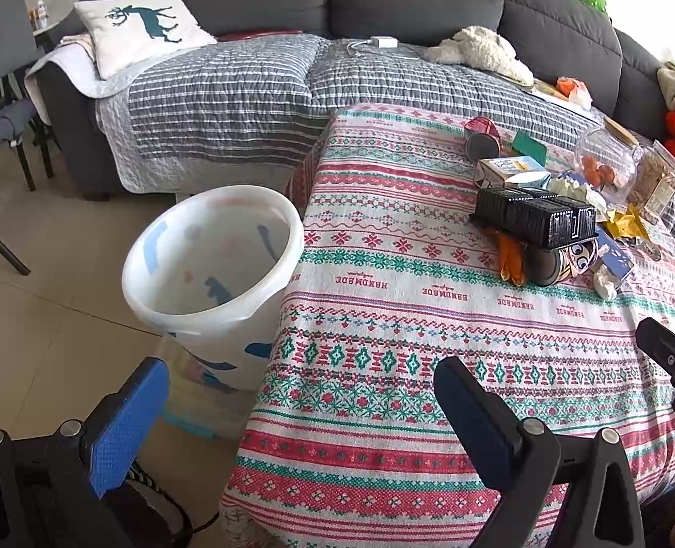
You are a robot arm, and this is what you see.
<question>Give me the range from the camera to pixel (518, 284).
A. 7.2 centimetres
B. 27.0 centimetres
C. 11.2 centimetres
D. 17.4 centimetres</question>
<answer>B.</answer>
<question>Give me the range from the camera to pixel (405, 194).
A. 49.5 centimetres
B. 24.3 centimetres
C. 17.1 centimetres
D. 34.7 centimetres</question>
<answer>D.</answer>
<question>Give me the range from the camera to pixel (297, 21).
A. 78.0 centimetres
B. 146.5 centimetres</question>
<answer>A.</answer>
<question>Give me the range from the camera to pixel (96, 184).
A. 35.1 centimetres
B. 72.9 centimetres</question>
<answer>B.</answer>
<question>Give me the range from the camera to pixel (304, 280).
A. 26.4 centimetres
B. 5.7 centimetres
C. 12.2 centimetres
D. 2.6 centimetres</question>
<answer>A.</answer>
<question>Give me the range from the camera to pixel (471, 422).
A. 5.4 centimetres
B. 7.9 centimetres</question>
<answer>B.</answer>
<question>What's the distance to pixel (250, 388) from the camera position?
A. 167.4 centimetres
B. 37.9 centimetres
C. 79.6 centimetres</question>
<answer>B.</answer>
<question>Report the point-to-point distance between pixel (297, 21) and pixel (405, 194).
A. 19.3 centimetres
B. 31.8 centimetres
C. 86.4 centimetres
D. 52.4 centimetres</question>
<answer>C.</answer>
